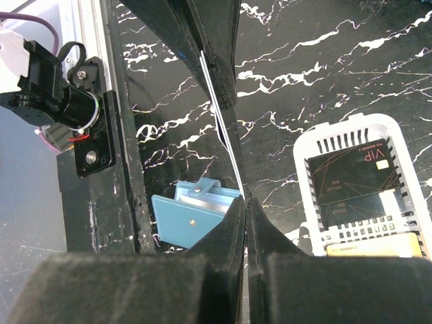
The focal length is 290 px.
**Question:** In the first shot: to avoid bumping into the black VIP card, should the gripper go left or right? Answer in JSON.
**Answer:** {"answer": "left"}

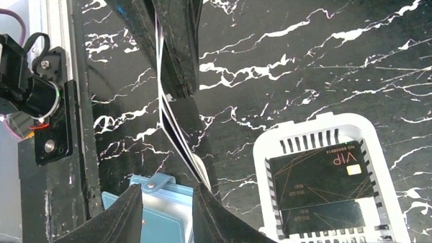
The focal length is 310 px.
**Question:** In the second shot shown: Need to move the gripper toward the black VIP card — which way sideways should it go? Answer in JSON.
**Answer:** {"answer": "right"}

